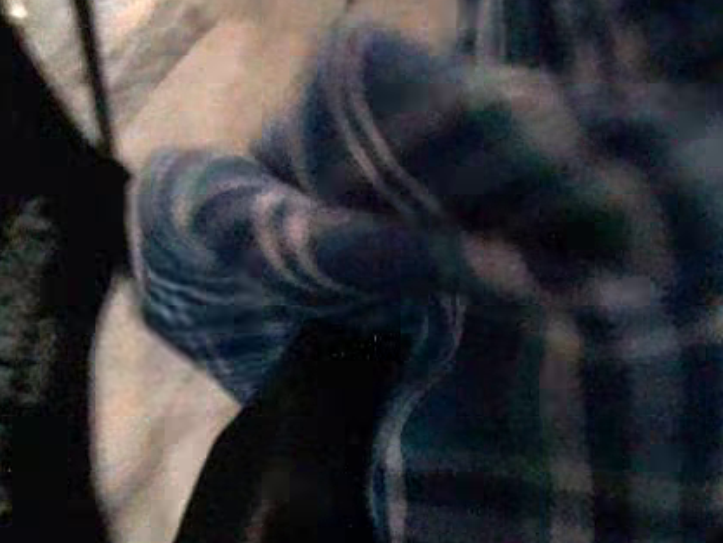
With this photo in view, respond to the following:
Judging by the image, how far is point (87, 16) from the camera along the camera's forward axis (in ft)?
2.14

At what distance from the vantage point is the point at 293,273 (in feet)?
0.22

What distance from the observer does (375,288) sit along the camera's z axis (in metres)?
0.06

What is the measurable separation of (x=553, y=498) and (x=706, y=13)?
41mm

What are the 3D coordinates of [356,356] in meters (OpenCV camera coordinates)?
(0.000, 0.008, 0.068)

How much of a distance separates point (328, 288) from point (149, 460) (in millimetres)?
752

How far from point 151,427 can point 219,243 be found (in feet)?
2.46

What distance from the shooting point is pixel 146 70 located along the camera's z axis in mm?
1009

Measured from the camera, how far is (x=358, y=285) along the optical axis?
0.208ft

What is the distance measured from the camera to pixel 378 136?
0.06m

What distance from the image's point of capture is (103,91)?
27.04 inches

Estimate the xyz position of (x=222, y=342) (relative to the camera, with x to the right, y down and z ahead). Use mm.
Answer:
(-18, 9, 95)

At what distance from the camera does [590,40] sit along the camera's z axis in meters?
0.06

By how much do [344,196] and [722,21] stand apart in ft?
0.11

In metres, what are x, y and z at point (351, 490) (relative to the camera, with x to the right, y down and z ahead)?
(-0.001, 0.019, 0.061)

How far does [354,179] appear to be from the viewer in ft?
0.20
